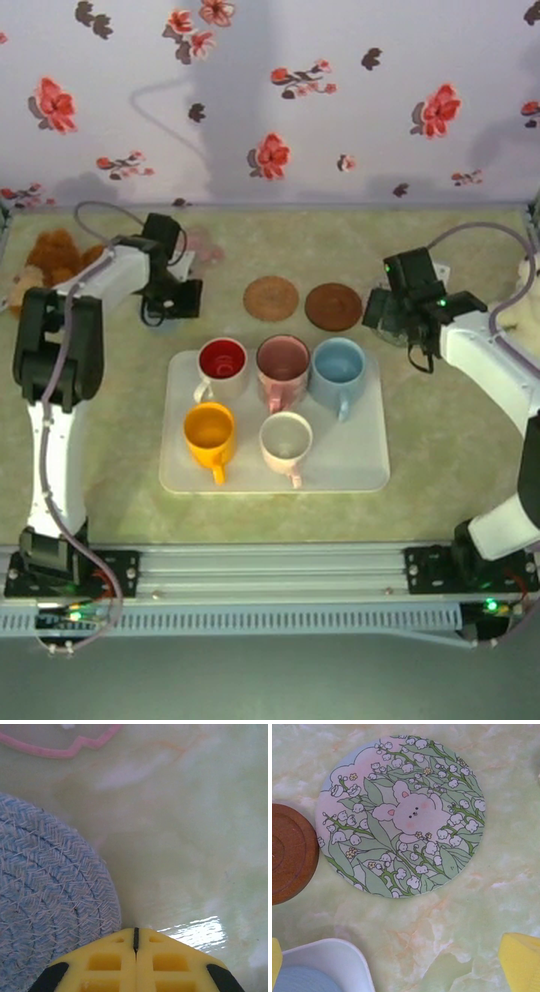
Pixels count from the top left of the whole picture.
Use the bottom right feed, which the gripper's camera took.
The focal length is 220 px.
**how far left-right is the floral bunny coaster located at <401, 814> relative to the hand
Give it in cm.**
1.5 to the right

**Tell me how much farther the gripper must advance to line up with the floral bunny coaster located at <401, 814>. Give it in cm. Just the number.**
16.1

